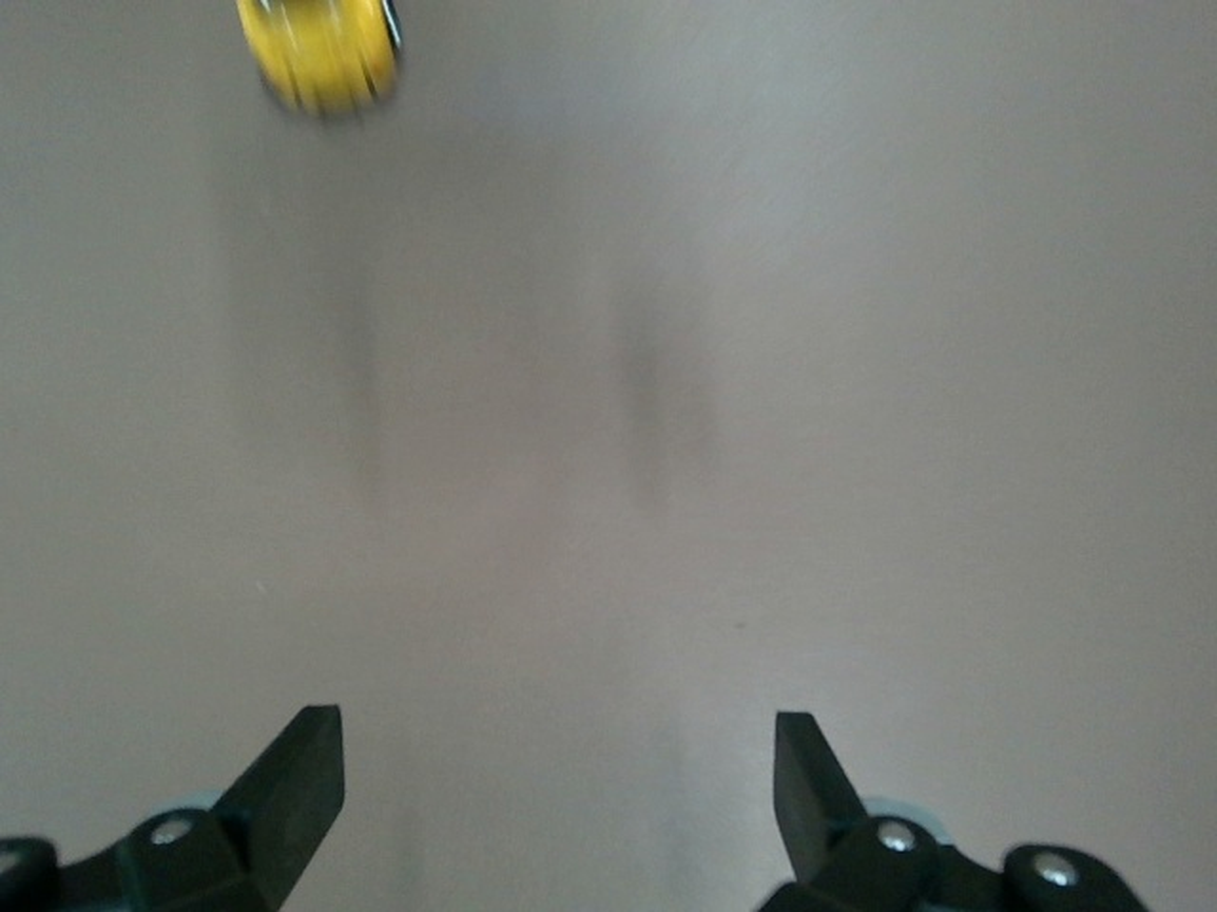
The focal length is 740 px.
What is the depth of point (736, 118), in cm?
24.4
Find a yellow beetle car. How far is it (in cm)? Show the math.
Location: (324, 52)
Opposite edges: (255, 57), (398, 57)
Apparent span = 398 - 255 = 143 px
Physical span: about 4.8 cm
Depth = focal length * physical span / apparent span = 740 * 4.8 / 143 = 24.8 cm
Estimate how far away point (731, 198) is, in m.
0.245
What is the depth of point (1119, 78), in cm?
23.7
